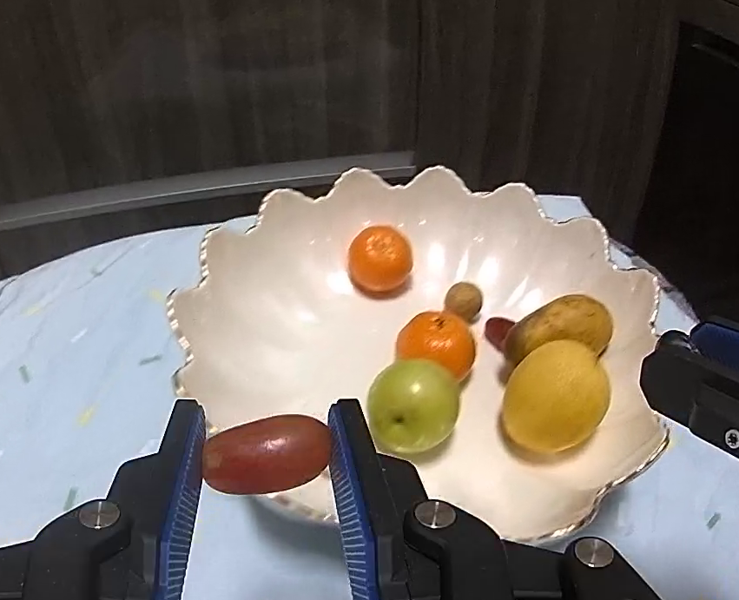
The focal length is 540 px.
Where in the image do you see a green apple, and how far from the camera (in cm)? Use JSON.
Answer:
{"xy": [412, 405], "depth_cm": 25.4}

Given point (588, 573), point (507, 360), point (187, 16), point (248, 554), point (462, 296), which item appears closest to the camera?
point (588, 573)

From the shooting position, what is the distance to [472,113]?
66.9 cm

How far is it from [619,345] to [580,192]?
56.8 cm

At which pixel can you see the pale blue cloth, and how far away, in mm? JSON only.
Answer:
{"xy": [63, 384], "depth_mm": 298}

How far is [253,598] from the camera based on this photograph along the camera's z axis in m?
0.216

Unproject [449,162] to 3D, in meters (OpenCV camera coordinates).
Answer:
(0.113, -0.184, 0.708)

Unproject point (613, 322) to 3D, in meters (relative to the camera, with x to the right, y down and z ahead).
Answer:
(0.155, 0.015, 0.313)

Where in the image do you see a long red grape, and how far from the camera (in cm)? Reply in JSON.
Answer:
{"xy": [267, 455], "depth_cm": 10.8}

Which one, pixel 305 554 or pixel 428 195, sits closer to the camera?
pixel 305 554

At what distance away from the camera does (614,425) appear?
26.6 centimetres

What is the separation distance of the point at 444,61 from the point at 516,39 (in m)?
0.106

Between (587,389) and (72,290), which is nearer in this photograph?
(587,389)

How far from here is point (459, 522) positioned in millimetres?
77

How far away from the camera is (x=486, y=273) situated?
1.246 feet

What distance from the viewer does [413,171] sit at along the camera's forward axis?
0.698 metres

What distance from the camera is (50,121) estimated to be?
0.523 metres

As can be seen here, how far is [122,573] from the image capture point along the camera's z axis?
0.200 feet

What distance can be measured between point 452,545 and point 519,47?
26.90 inches

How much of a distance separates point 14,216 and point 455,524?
704 millimetres
